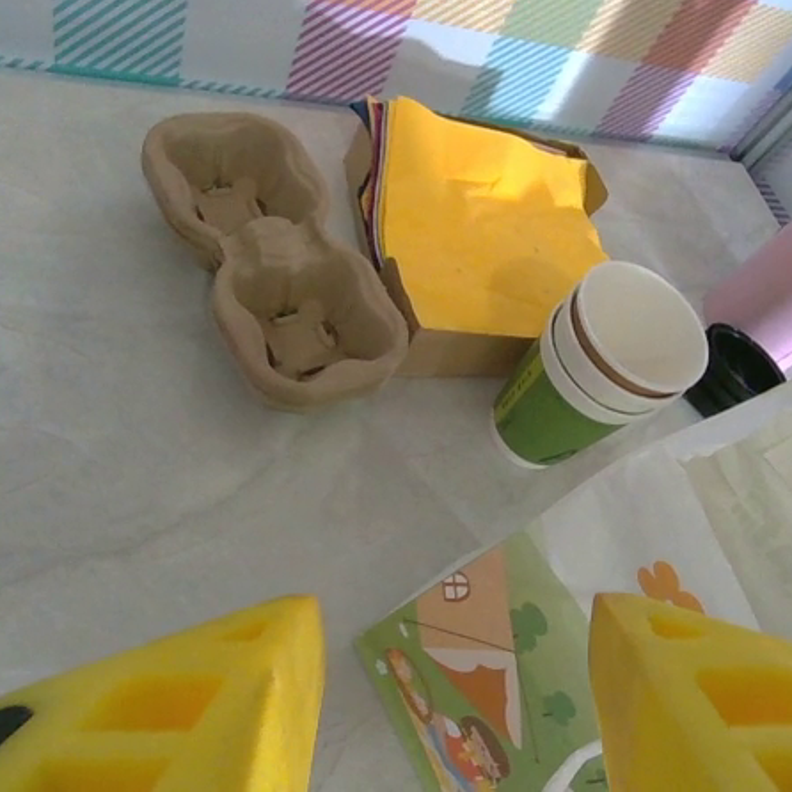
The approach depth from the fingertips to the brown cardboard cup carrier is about 0.34 metres.
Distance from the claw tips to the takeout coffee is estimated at 0.31 metres.
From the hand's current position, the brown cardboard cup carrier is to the left.
